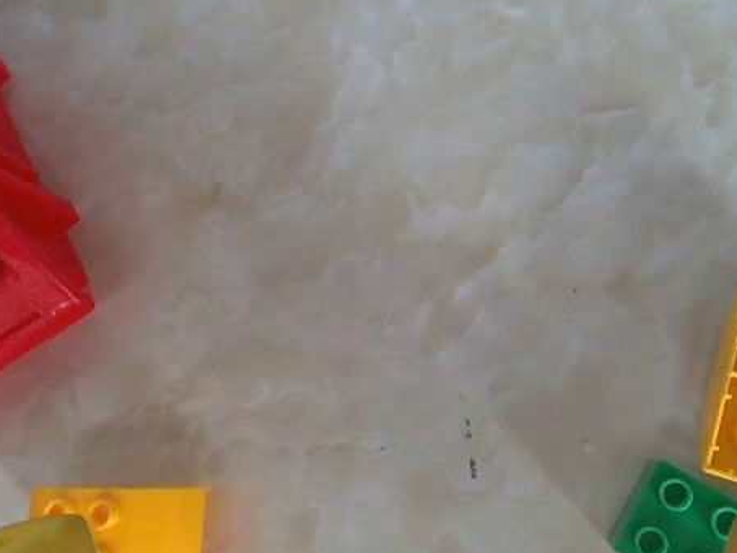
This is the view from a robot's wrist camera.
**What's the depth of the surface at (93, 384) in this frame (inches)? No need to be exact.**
10

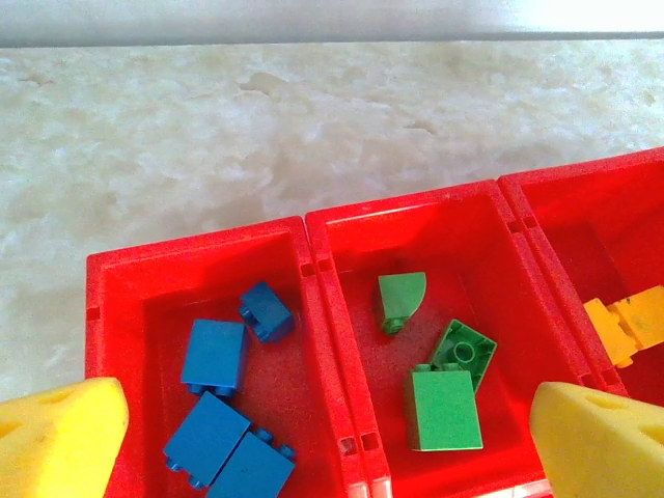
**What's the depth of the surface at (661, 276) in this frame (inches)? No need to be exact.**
11

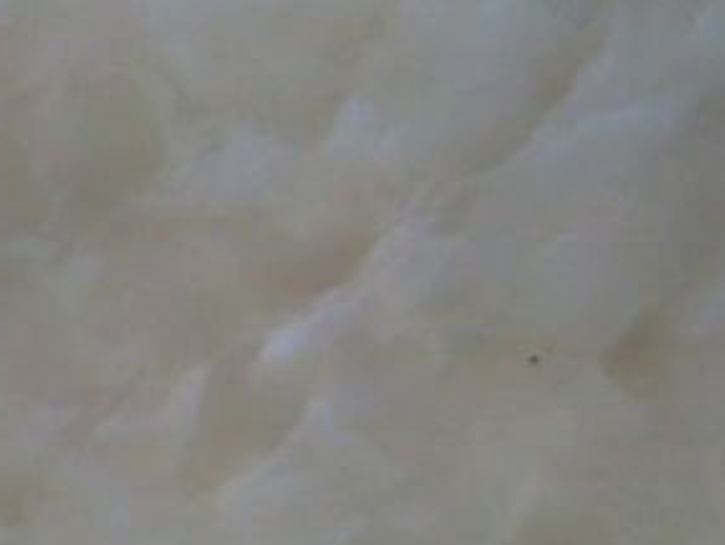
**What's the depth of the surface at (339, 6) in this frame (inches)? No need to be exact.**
6

